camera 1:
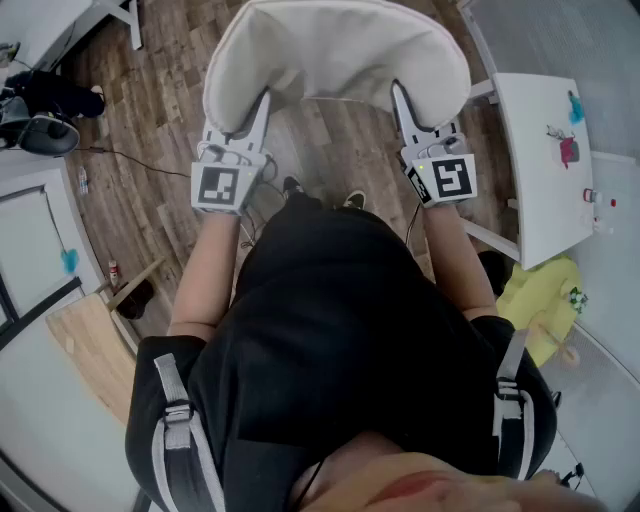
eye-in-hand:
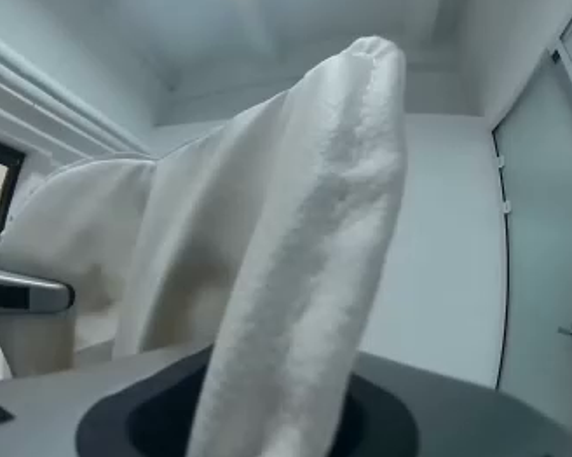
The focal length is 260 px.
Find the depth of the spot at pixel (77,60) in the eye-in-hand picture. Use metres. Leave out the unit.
1.55
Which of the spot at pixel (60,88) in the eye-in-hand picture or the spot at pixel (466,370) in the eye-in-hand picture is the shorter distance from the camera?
spot at pixel (60,88) in the eye-in-hand picture
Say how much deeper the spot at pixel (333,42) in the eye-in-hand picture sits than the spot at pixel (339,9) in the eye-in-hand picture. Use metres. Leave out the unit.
0.33
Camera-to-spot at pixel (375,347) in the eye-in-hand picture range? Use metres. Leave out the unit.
1.80
